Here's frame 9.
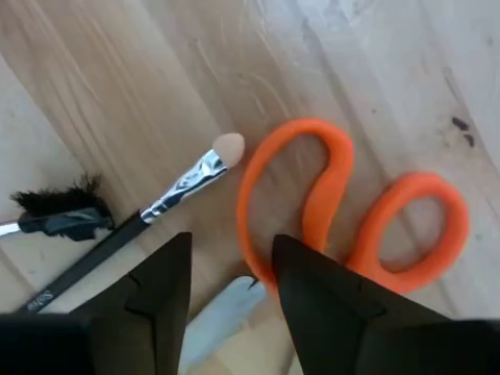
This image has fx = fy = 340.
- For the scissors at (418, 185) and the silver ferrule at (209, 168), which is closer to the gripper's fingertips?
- The silver ferrule.
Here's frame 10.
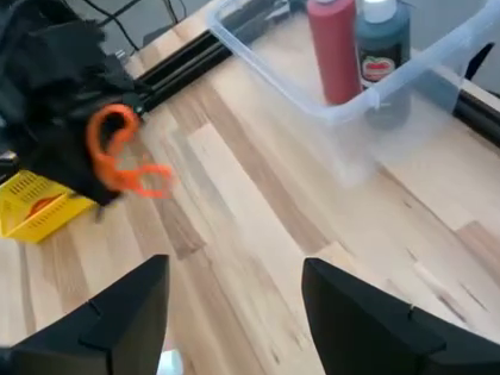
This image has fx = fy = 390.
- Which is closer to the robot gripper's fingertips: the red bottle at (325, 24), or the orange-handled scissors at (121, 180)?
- The orange-handled scissors.
